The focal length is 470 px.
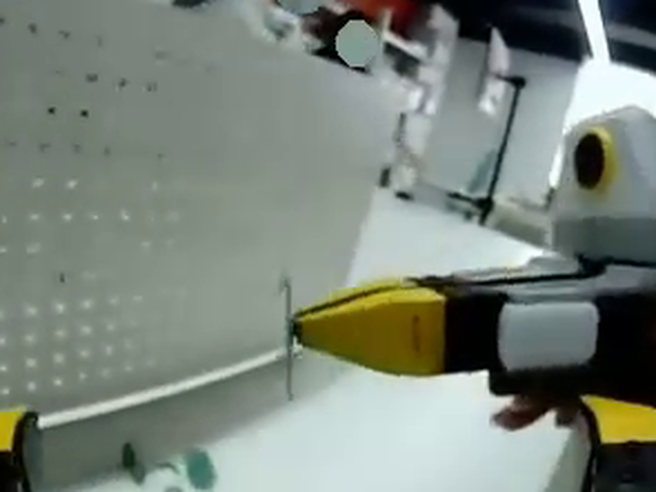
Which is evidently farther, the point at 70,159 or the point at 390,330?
the point at 70,159

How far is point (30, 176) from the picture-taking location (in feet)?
0.898

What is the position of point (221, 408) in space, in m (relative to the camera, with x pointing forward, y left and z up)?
(0.479, 0.111, -0.176)

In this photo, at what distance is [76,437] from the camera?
36.1cm

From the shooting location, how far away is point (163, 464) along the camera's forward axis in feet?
1.233

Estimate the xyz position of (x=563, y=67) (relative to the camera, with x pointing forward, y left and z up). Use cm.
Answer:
(474.9, -278.8, 198.5)

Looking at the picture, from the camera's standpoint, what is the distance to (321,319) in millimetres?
152

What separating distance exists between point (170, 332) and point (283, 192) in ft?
0.607

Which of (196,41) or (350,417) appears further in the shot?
(350,417)

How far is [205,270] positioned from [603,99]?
5449mm

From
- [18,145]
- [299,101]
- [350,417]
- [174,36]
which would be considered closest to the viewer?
[18,145]

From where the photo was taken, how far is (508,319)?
0.137m

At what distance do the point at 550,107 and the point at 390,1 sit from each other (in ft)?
7.260

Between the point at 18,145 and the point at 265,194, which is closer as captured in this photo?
the point at 18,145

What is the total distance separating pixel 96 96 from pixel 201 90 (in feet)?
0.307

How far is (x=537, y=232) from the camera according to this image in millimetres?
3018

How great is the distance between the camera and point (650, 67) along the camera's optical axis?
13.612ft

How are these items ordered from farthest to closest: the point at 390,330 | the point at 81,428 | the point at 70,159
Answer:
1. the point at 81,428
2. the point at 70,159
3. the point at 390,330

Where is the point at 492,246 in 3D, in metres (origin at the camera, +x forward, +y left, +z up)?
(1.703, -0.616, -0.010)

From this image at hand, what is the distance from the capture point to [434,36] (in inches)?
190.91

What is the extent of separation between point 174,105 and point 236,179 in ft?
0.341

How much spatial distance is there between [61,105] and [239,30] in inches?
6.48

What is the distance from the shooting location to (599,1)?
3.536 metres
